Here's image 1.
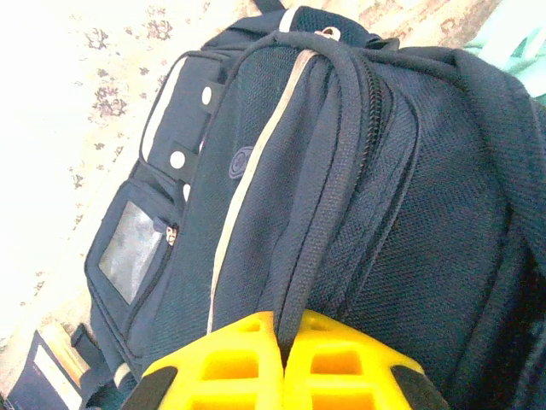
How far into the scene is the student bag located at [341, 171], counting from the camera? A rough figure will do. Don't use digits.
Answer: eight centimetres
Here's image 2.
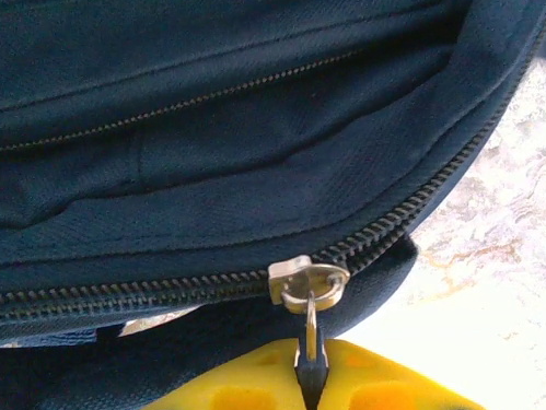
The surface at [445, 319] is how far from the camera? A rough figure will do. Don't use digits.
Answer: twenty-two centimetres
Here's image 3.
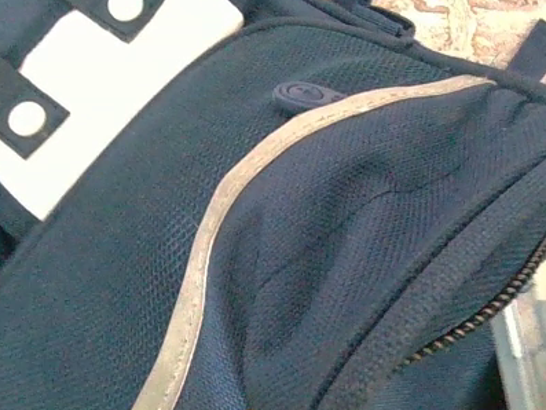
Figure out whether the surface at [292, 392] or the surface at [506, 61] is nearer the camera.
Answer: the surface at [292, 392]
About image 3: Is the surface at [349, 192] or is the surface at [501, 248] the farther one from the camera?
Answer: the surface at [349, 192]
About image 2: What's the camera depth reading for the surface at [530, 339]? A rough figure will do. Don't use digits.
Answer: twenty-four centimetres
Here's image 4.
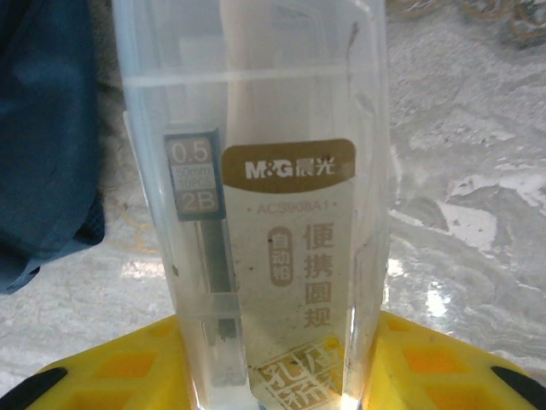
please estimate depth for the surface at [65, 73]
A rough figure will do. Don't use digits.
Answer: sixteen centimetres
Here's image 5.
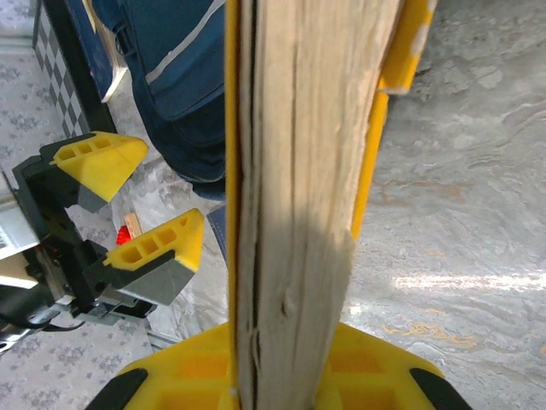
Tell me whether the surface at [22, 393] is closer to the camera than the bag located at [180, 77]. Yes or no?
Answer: no
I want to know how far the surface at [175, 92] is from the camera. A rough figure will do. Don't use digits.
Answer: thirty-one centimetres
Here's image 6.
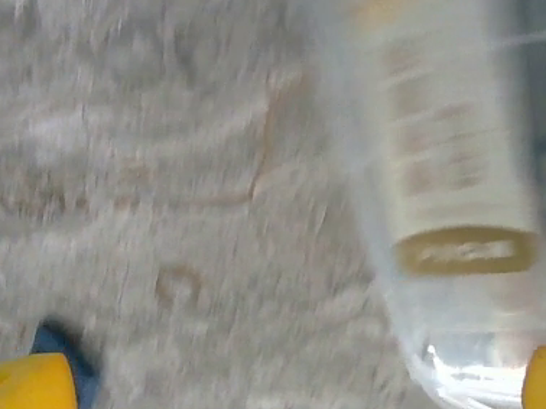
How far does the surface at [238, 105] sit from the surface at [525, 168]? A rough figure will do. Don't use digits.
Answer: six centimetres
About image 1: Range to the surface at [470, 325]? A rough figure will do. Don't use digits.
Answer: nine centimetres
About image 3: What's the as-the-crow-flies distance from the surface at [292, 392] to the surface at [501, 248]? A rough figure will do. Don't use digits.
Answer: four centimetres
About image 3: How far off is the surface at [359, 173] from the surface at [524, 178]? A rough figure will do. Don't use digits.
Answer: three centimetres
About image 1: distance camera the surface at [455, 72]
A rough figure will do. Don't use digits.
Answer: ten centimetres
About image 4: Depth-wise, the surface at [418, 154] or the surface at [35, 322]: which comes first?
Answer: the surface at [418, 154]
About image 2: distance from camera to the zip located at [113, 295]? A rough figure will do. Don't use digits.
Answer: ten centimetres
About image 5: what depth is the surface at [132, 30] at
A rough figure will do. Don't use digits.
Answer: thirty-five centimetres
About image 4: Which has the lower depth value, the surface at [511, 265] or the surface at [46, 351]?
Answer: the surface at [511, 265]
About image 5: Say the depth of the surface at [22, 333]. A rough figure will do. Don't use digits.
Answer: twenty-one centimetres
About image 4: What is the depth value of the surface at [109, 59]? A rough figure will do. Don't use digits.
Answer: seventeen centimetres
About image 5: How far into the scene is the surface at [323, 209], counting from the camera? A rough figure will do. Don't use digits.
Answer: five centimetres
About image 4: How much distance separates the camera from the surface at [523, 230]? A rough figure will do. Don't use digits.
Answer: seventeen centimetres
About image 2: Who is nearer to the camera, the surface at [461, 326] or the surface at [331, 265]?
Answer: the surface at [331, 265]
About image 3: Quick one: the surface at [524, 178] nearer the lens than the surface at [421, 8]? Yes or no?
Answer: yes
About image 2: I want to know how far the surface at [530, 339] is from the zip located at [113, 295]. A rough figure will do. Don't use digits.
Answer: twenty-four centimetres
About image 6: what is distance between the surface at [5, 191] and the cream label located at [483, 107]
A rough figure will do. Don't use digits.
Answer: thirteen centimetres
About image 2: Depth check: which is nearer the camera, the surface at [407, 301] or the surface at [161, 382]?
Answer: the surface at [161, 382]
